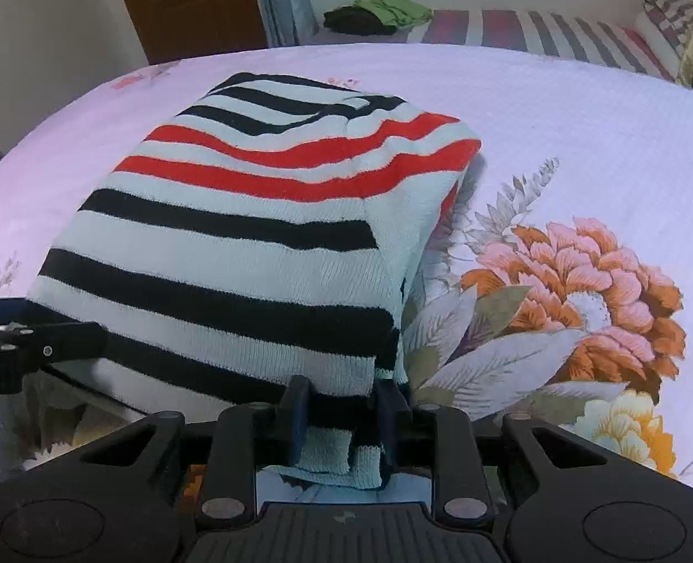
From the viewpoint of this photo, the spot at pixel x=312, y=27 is 160.3 cm away.
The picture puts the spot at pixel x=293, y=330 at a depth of 15.1 cm.
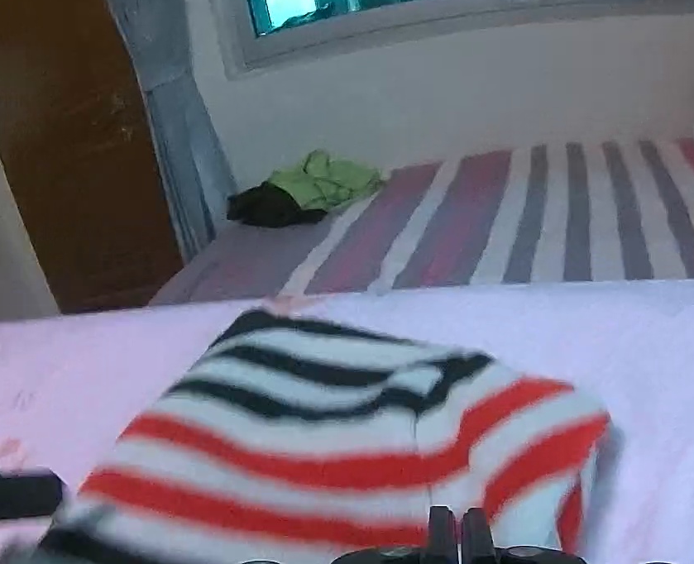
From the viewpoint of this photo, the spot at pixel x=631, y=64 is 150.9 cm away.
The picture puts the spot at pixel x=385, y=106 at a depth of 179.0 cm.
